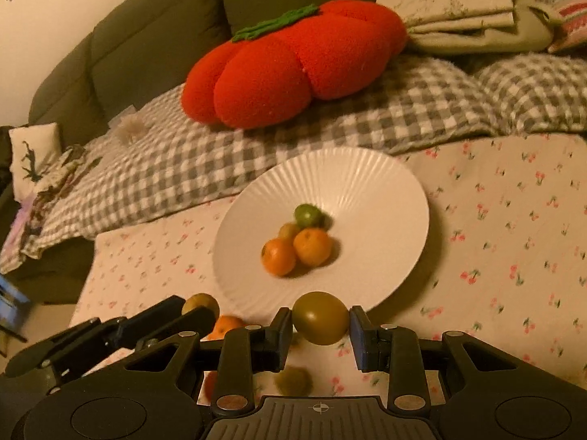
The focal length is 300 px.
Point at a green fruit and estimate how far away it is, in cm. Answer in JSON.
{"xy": [308, 216], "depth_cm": 30.7}
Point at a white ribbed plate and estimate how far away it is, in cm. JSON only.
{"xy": [376, 203], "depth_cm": 30.0}
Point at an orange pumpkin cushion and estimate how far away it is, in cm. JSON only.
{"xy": [324, 52], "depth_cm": 30.9}
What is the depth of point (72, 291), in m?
0.78
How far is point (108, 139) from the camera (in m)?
0.77
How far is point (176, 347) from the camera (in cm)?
8.1
